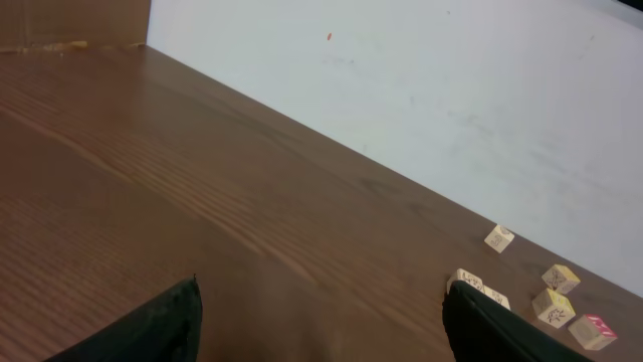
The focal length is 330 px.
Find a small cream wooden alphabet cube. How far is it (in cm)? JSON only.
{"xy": [553, 306], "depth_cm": 40.3}
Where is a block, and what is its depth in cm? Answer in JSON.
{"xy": [590, 331], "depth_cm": 40.1}
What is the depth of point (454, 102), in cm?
54.3
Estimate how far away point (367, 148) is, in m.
0.619
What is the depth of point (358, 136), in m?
0.616
